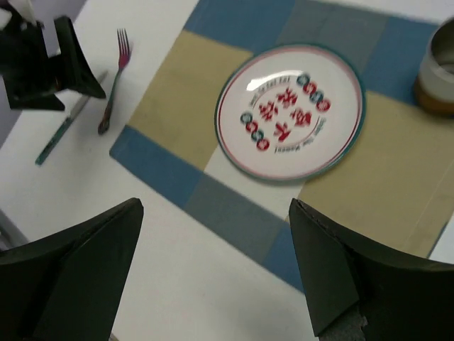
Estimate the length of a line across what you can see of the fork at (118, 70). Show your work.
Actual size ≈ 19.9 cm
Edges: (106, 130), (126, 32)
Apparent size = √((126 - 106)² + (130 - 32)²) = 100 px
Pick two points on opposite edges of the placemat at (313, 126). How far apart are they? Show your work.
Actual size ≈ 37.2 cm
Edges: (241, 250), (381, 13)
Apparent size = √((381 - 241)² + (250 - 13)²) = 275 px
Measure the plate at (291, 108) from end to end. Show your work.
Actual size ≈ 19.9 cm
Edges: (215, 118), (364, 106)
Apparent size = √((364 - 215)² + (118 - 106)²) = 149 px
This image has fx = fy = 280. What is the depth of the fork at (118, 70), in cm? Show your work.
Distance from the camera = focal length · actual size / apparent size = 280 · 19.9 / 100 = 55.7 cm
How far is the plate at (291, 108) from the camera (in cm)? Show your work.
Distance from the camera = focal length · actual size / apparent size = 280 · 19.9 / 149 = 37.4 cm
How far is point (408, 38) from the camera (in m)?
0.35
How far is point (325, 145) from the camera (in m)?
0.35
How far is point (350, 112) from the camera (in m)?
0.35
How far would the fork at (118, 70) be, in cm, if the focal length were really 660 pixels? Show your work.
Distance from the camera = focal length · actual size / apparent size = 660 · 19.9 / 100 = 131.3 cm
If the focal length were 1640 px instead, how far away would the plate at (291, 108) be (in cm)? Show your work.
Distance from the camera = focal length · actual size / apparent size = 1640 · 19.9 / 149 = 219.0 cm
